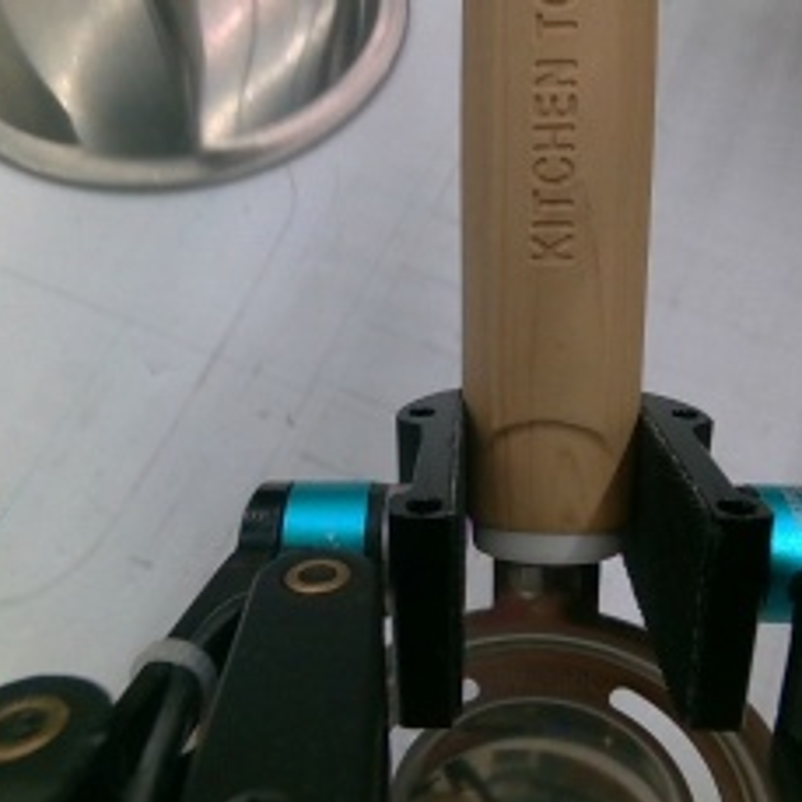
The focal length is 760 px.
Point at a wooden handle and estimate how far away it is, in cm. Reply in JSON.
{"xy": [558, 54], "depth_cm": 8.7}
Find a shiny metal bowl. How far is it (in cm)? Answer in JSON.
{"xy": [113, 92], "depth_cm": 21.6}
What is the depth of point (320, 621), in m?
0.06
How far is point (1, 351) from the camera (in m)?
0.19
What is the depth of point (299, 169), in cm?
21.6
